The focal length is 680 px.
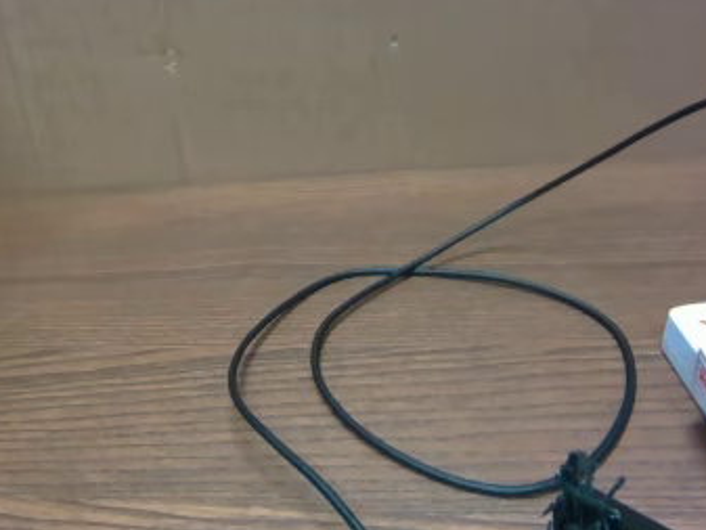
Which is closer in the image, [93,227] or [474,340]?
[474,340]

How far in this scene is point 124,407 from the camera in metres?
0.369

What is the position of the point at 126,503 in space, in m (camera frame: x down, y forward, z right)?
(0.115, 0.311, -0.108)

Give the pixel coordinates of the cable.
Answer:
(399, 378)

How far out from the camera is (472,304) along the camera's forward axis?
0.448 m

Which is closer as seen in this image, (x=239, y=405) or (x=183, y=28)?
(x=239, y=405)

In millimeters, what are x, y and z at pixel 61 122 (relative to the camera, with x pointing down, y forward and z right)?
(-135, 605, -274)

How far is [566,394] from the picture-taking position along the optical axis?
376 mm

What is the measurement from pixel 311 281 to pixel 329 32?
0.228 m

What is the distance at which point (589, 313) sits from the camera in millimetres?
433

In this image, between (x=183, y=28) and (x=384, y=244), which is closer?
(x=384, y=244)

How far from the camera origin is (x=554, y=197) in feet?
1.869

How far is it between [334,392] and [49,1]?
428 mm

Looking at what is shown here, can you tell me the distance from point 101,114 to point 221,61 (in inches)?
4.90

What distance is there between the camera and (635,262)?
48.3 cm

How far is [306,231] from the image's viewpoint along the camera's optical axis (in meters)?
0.542

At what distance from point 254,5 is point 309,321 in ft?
0.941

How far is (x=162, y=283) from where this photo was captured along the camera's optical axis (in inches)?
19.05
